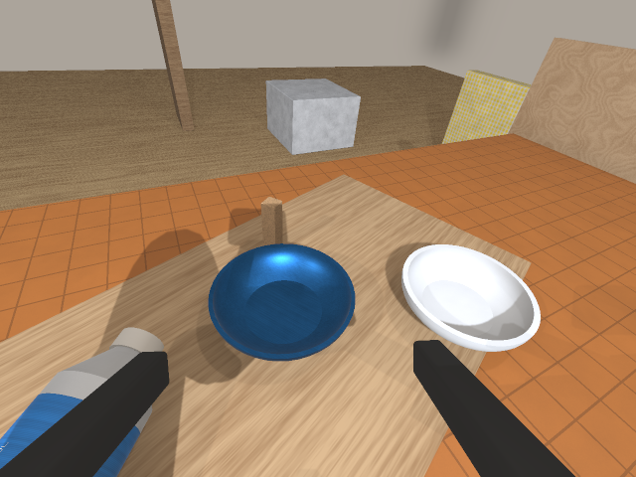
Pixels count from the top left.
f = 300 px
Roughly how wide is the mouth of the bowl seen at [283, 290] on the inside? About 115 mm.
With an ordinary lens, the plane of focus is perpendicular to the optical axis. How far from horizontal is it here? About 51°.
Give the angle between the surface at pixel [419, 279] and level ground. About 34°.
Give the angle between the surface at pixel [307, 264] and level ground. About 46°.
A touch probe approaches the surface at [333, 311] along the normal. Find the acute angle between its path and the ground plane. About 53°.
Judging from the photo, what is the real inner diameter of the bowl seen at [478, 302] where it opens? About 108 mm.
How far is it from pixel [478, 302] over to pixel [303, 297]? About 173 mm.
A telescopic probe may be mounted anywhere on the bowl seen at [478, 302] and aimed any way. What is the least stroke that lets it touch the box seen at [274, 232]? About 134 mm.
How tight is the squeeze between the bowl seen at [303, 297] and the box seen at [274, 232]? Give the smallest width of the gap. About 23 mm.
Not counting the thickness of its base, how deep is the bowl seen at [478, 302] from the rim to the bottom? About 27 mm.
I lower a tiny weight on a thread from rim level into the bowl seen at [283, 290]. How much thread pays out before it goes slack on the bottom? About 25 mm.
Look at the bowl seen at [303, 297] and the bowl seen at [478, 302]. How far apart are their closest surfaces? About 47 mm.
